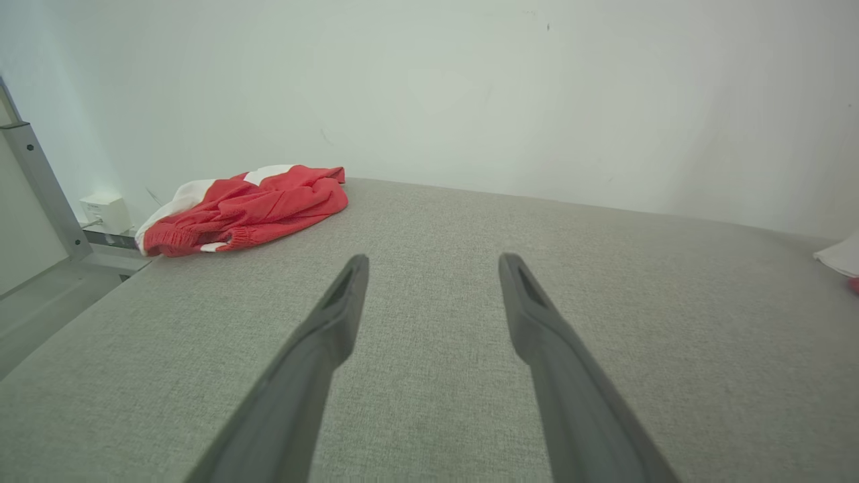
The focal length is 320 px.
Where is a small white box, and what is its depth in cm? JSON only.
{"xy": [103, 205], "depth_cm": 72.6}
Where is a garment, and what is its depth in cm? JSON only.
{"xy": [225, 215], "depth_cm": 30.4}
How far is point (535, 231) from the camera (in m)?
0.372
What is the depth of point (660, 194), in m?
0.631
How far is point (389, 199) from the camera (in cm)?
43.2
